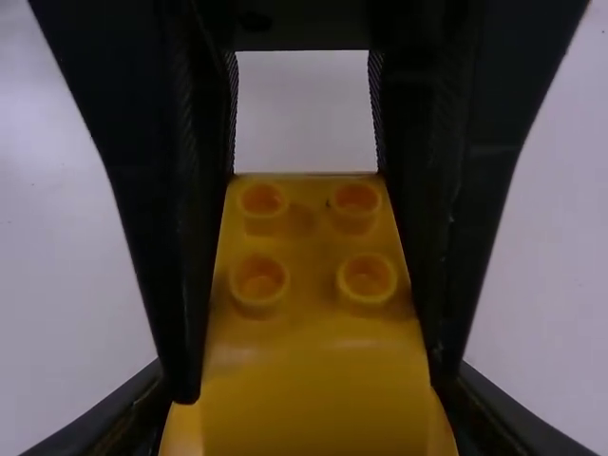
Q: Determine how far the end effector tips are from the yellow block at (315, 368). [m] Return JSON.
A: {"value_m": 0.039}
